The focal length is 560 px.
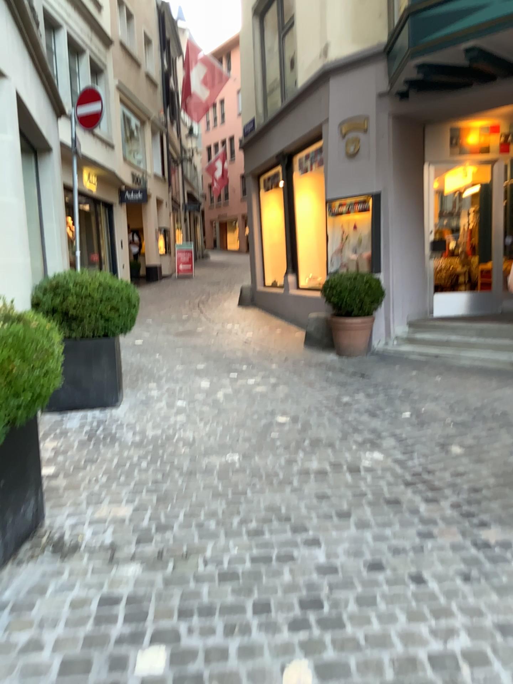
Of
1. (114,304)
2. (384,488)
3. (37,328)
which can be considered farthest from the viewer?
(114,304)

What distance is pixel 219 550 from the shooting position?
2.42 m

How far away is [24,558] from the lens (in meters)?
2.38

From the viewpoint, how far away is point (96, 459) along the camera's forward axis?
348cm

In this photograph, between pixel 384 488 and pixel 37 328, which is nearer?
pixel 37 328

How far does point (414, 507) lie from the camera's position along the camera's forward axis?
2834 millimetres

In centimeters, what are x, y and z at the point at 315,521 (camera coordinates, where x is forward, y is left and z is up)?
(269, -29, -89)

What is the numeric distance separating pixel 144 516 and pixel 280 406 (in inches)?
79.8

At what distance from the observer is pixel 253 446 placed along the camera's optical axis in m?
3.70

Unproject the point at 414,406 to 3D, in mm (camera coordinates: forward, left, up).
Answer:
(4535, -1277, -576)

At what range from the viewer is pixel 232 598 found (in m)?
2.09

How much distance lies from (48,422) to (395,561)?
2.90 meters

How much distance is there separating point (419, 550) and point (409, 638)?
0.59 meters

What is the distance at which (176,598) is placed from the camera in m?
2.09

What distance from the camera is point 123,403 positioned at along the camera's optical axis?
15.6 ft

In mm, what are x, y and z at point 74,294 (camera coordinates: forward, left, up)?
(4582, 1467, 330)

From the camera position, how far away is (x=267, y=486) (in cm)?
308

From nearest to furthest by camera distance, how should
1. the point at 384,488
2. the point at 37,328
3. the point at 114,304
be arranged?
the point at 37,328 < the point at 384,488 < the point at 114,304

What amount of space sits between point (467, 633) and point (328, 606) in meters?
0.47

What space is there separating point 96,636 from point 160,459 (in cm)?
161

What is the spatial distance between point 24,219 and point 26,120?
37.0 inches
